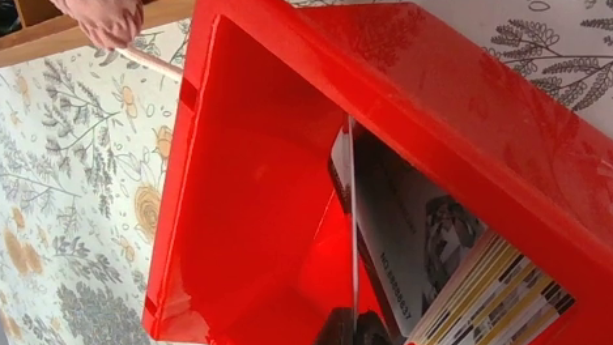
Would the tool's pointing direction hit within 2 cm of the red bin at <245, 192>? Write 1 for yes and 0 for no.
0
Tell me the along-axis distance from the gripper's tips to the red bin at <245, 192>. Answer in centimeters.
About 5.4 cm, forward only.
